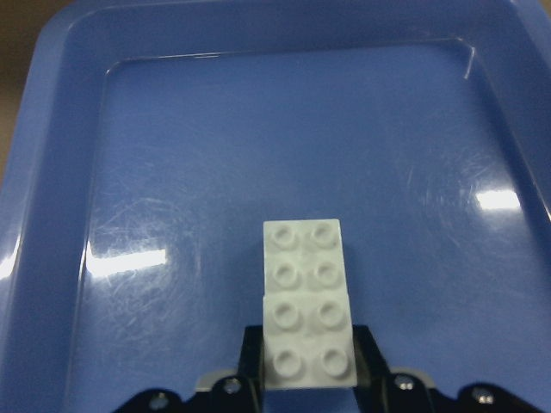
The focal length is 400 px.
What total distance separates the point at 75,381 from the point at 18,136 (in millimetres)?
108

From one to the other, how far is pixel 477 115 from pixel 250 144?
123 mm

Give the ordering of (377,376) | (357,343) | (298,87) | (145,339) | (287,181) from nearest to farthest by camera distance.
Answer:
(377,376) → (357,343) → (145,339) → (287,181) → (298,87)

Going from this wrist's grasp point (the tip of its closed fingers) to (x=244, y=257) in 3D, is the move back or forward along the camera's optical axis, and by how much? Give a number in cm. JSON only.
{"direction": "forward", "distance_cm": 1.9}

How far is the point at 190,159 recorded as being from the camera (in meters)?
0.202

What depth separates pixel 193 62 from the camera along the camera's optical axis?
23.2 cm

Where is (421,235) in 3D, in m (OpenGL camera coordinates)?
(0.065, -0.015, -0.184)

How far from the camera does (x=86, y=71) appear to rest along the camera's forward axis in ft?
0.704

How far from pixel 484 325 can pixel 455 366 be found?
0.072 feet

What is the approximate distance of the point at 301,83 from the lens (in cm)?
22.6

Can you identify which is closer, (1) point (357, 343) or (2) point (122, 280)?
(1) point (357, 343)

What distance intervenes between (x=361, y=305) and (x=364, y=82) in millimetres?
127

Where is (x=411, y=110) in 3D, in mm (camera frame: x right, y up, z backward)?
(71, 51, -217)

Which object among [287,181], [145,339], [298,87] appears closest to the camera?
[145,339]

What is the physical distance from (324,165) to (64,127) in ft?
0.417

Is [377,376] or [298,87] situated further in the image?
[298,87]

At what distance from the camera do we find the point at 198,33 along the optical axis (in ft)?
0.740

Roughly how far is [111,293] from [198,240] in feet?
0.141

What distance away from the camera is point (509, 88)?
21.5cm

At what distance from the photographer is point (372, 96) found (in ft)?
0.725

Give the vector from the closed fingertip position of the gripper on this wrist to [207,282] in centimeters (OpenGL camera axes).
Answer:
(-4.2, 2.6, -1.4)

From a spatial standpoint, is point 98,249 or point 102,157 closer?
point 98,249

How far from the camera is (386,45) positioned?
0.783 feet

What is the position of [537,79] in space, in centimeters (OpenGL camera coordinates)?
(13.0, 6.3, -20.0)

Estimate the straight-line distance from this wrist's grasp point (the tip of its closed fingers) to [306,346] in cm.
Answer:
2.1

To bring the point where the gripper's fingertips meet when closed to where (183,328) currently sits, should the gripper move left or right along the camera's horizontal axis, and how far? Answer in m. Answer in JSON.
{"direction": "left", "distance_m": 0.051}

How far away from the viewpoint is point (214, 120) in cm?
21.4
